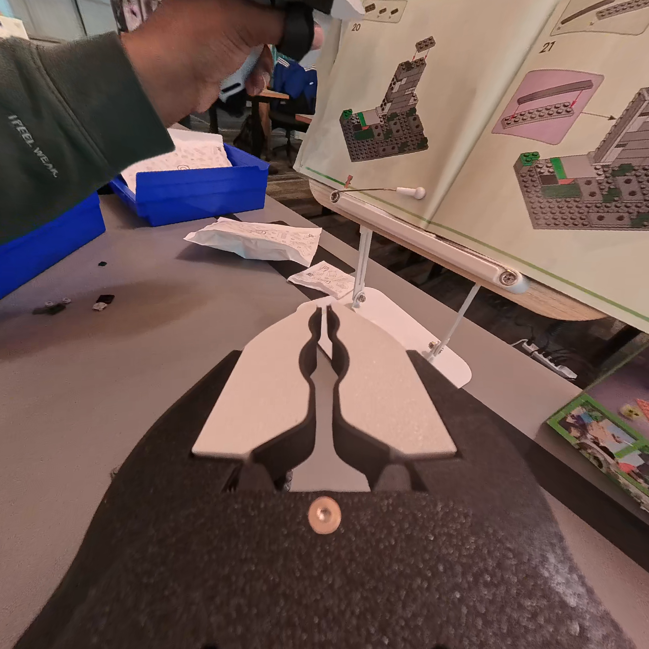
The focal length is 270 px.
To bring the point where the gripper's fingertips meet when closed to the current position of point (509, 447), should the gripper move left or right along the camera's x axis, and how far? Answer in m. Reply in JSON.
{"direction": "right", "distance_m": 0.044}

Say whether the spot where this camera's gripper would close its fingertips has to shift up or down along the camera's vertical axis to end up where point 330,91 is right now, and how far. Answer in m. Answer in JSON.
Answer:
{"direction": "up", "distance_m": 0.255}

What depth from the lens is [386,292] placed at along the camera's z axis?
489mm

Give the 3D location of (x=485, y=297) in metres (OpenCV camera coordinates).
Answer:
(1.114, -0.184, 1.886)

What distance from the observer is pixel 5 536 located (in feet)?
0.620

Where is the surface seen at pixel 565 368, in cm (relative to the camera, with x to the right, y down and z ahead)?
(119.3, 21.9, 134.9)

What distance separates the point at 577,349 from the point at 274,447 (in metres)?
2.110

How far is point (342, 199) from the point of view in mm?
292

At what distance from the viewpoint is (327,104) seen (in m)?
0.311

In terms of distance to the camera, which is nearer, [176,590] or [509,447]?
[176,590]

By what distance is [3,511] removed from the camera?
0.652 feet

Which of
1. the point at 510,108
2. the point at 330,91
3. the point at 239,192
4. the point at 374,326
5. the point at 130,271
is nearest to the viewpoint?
the point at 374,326

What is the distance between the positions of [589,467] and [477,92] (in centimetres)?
38.4

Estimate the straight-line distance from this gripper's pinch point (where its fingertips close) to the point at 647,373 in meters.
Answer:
0.317

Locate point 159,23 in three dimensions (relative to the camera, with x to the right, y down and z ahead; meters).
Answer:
(-0.119, -0.216, 0.196)

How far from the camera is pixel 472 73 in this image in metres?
0.226

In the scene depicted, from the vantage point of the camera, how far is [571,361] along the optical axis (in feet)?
4.866

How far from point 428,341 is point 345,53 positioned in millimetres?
358

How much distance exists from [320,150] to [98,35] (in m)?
0.201

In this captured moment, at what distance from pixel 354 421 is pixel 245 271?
1.456ft

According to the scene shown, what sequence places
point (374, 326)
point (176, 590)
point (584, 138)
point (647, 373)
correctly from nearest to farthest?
1. point (176, 590)
2. point (374, 326)
3. point (584, 138)
4. point (647, 373)

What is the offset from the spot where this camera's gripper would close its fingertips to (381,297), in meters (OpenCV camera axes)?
(0.096, -0.037, 0.319)

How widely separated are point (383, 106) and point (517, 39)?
0.111 meters

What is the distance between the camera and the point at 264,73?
0.810 ft

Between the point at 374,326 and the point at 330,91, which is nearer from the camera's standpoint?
the point at 374,326

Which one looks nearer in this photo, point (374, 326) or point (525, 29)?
point (374, 326)

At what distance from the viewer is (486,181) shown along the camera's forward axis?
0.222 meters
